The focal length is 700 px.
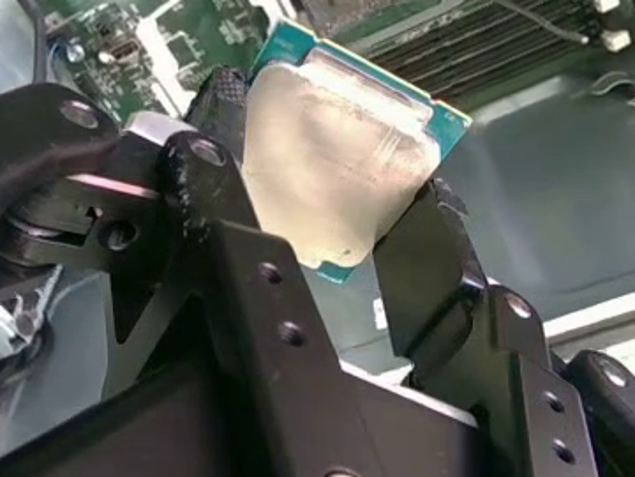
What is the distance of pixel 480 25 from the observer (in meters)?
0.311

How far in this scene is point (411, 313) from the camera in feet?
0.450

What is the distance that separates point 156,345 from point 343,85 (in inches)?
2.60

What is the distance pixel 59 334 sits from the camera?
365 mm

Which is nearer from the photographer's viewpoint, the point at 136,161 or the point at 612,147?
the point at 136,161

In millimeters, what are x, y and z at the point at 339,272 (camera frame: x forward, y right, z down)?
(164, 5, 8)

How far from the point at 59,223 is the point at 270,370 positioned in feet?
0.151

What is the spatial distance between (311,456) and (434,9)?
10.84 inches

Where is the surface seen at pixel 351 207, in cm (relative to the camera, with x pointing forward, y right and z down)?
(15.2, 0.7, -0.7)

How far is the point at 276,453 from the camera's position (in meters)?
0.065

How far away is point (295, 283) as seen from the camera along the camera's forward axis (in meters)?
0.089

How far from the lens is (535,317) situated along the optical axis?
0.122 metres

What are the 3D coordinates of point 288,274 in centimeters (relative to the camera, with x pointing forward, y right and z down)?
(9.0, -0.4, 0.5)

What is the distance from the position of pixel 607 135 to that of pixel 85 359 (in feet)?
0.848

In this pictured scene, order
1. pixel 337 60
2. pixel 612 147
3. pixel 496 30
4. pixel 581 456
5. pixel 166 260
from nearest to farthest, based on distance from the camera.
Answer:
1. pixel 581 456
2. pixel 166 260
3. pixel 337 60
4. pixel 612 147
5. pixel 496 30

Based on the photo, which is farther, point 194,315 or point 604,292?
point 604,292

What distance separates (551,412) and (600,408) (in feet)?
0.066

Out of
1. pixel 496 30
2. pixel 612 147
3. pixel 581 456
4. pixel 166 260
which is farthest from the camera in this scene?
pixel 496 30

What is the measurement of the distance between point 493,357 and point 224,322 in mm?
46

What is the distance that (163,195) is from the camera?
10.7cm

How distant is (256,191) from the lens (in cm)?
15.0

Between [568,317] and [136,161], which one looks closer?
[136,161]

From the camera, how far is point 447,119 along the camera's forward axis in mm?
143
